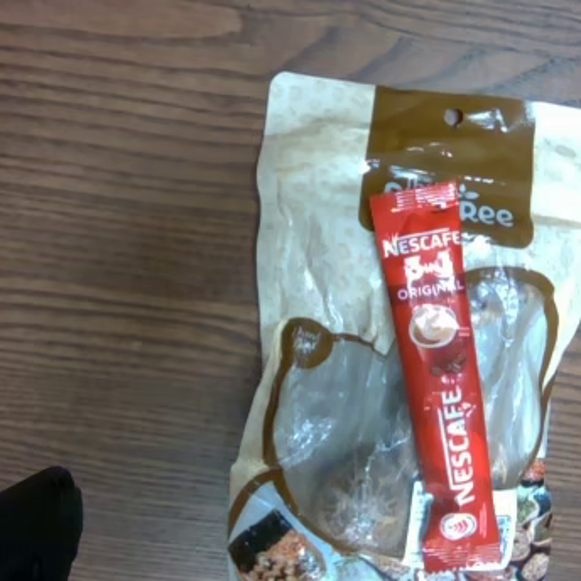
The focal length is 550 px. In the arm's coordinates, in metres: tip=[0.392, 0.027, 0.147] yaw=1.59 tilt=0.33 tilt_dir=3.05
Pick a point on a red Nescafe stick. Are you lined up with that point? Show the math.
Red Nescafe stick: at (416, 213)
Spot straight below the gripper: (346, 345)
Offset right in the image ≈ 0.026 m
Offset up in the image ≈ 0.054 m
Image right, in the arm's axes = (cos(yaw), sin(yaw)) = (cos(1.59), sin(1.59)) = (-0.019, 1.000)
Image up, in the arm's axes = (-sin(yaw), cos(yaw)) = (-1.000, -0.019)
Move = offset right × image right + offset up × image up = 0.026 × (-0.019, 1.000) + 0.054 × (-1.000, -0.019) = (-0.054, 0.025) m
New position = tip + move = (0.392, 0.027) + (-0.054, 0.025) = (0.338, 0.052) m
Length of the move = √((-0.054)² + 0.025²) = 0.060 m
Lined up (within 0.02 m)? 0.060 ≥ 0.02, so no
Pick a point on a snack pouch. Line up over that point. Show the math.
Snack pouch: at (330, 522)
Spot straight below the gripper: (346, 345)
Offset right in the image ≈ -0.006 m
Offset up in the image ≈ -0.074 m
Image right, in the arm's axes = (cos(yaw), sin(yaw)) = (cos(1.59), sin(1.59)) = (-0.019, 1.000)
Image up, in the arm's axes = (-sin(yaw), cos(yaw)) = (-1.000, -0.019)
Move = offset right × image right + offset up × image up = -0.006 × (-0.019, 1.000) + (-0.074) × (-1.000, -0.019) = (0.074, -0.005) m
New position = tip + move = (0.392, 0.027) + (0.074, -0.005) = (0.466, 0.022) m
Length of the move = √(0.074² + (-0.005)²) = 0.074 m
Lined up before the move (within 0.02 m)? 0.074 ≥ 0.02, so no
